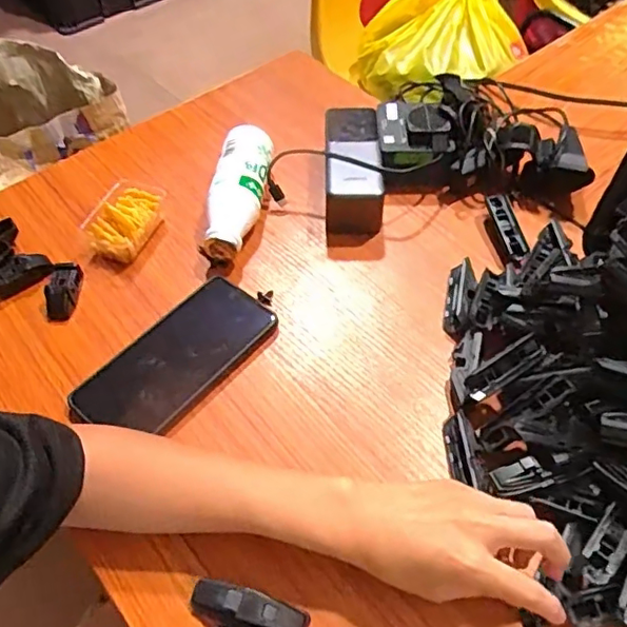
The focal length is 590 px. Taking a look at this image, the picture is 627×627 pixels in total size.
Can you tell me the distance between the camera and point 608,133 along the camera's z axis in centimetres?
65.2

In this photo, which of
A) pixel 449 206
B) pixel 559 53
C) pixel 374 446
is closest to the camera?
pixel 374 446

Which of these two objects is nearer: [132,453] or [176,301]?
[132,453]

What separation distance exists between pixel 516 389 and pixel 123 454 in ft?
0.907

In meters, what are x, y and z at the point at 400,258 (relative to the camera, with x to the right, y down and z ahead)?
(0.081, -0.051, 0.550)

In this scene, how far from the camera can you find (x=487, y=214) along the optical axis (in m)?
0.580

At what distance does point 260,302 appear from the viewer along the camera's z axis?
51.3 centimetres

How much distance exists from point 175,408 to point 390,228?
0.267m

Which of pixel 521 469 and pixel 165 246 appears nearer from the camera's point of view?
pixel 521 469

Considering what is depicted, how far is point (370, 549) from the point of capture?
34.5 centimetres

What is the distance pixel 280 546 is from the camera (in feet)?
1.278

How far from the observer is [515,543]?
33.4cm

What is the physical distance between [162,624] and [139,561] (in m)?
0.043

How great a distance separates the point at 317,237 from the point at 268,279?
0.218 feet

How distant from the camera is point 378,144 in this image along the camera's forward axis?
57.5 centimetres

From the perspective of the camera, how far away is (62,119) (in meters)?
0.663

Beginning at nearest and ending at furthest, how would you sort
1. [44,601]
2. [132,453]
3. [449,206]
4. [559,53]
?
[132,453], [449,206], [44,601], [559,53]

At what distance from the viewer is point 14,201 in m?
0.618

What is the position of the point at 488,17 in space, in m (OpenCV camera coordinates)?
(0.279, -0.471, 0.942)

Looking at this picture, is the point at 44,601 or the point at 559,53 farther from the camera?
the point at 559,53

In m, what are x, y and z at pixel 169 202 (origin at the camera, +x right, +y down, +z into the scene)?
(-0.145, -0.111, 0.596)

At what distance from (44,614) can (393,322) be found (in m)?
0.538

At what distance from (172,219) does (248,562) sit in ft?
1.101
